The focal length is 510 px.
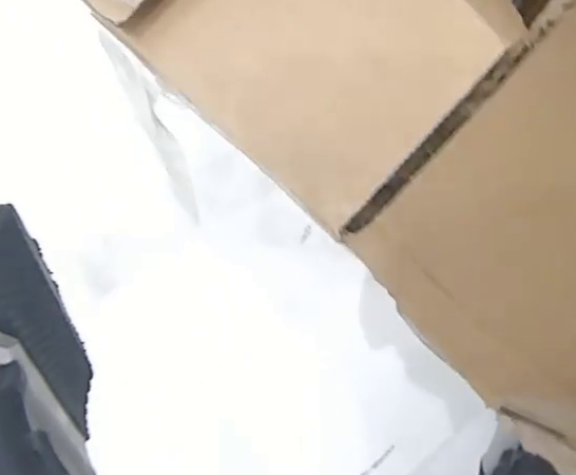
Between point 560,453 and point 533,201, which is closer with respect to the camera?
point 560,453

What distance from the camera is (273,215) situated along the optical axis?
34.6cm

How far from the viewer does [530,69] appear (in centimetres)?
14.7

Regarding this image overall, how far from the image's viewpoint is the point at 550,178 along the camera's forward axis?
131 millimetres

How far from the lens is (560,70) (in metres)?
0.141

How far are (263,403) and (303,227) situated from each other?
117 millimetres

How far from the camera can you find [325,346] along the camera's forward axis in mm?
322

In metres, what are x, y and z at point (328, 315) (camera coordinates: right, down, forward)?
(0.026, 0.049, 0.325)

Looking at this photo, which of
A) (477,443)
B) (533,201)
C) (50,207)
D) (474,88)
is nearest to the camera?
(533,201)

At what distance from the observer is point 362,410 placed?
0.310 meters

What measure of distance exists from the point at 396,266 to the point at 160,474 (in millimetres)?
272

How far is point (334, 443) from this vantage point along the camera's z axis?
12.26 inches

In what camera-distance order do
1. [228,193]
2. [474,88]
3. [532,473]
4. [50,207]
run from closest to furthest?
[532,473] → [474,88] → [228,193] → [50,207]

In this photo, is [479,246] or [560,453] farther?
[479,246]

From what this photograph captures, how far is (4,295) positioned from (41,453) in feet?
0.100

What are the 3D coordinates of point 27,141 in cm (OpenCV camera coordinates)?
(-22.1, -8.1, 42.1)

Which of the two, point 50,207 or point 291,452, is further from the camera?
point 50,207

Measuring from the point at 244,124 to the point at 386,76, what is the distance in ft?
0.168

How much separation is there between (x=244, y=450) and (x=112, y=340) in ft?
0.408

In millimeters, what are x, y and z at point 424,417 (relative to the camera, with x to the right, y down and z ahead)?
(81, 106, 299)

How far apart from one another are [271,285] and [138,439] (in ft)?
0.467

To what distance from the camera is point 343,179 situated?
0.535 ft

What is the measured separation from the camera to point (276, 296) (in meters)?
0.336
